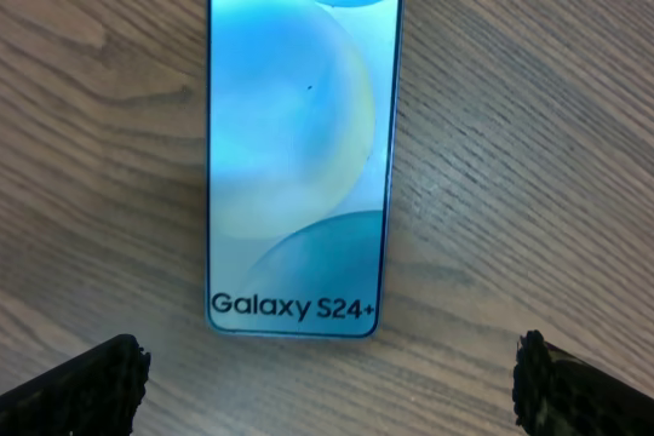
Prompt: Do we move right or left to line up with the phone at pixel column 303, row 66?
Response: left

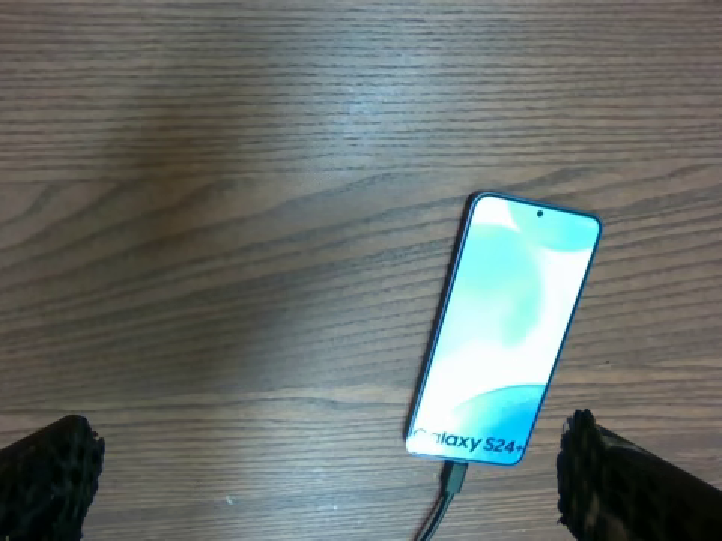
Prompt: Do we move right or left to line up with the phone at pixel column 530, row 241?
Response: right

